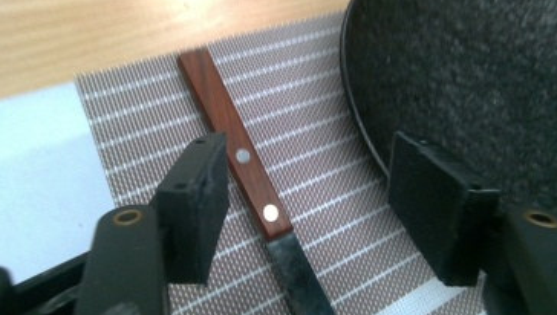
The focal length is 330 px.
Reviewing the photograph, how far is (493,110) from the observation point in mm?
185

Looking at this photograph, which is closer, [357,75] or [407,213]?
[407,213]

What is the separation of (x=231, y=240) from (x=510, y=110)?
0.556 ft

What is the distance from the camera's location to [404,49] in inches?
7.15

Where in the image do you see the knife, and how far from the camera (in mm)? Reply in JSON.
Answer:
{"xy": [247, 168], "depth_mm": 144}

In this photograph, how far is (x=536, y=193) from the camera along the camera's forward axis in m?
0.169

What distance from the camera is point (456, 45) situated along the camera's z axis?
0.639 ft

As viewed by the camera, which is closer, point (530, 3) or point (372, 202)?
point (372, 202)

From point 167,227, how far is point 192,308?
7.3 cm

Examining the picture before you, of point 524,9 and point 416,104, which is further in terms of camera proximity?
point 524,9

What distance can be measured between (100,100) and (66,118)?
0.016 metres

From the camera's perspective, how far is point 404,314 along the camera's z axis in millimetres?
145

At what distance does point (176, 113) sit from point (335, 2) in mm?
147

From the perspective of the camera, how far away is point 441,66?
18.7 centimetres

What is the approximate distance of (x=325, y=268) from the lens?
14.5 centimetres

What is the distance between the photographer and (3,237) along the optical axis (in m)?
0.126

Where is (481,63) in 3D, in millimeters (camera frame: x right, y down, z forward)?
(120, -56, 195)

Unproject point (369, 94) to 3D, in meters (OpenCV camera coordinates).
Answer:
(0.044, -0.031, 0.159)
